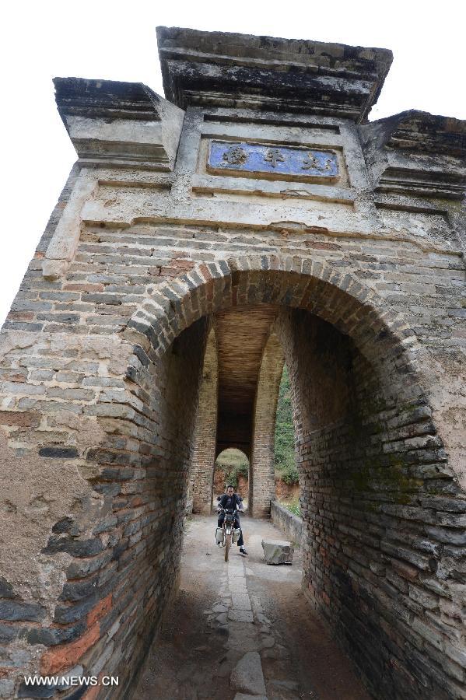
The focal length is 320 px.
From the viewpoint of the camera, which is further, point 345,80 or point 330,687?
point 345,80

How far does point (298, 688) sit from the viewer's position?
2828mm

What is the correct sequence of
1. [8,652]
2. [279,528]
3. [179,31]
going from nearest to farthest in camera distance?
1. [8,652]
2. [179,31]
3. [279,528]

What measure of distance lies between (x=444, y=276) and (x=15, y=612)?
12.1ft

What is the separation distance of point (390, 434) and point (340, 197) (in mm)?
2194

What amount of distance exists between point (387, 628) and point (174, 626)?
2.45 m

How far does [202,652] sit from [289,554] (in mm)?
3755

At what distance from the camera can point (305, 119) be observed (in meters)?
3.53

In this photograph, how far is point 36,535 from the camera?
5.48 feet

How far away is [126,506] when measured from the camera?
2115mm

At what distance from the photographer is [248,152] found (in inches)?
129

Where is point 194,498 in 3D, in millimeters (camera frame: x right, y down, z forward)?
(-1418, 5403, 11664)

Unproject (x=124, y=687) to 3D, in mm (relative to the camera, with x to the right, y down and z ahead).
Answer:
(-766, 2396, 2268)

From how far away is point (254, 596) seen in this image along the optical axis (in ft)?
16.0

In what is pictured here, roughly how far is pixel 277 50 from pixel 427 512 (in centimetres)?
471

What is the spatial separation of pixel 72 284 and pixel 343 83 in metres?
3.68

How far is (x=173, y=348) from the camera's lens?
3379mm

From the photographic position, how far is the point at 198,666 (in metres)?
3.04

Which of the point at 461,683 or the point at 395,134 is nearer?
the point at 461,683

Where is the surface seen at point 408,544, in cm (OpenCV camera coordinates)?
(126, 140, 230)

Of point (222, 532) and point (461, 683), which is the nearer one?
point (461, 683)

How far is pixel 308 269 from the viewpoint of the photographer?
2.63m

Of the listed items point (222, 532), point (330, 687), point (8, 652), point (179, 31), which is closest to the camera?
point (8, 652)
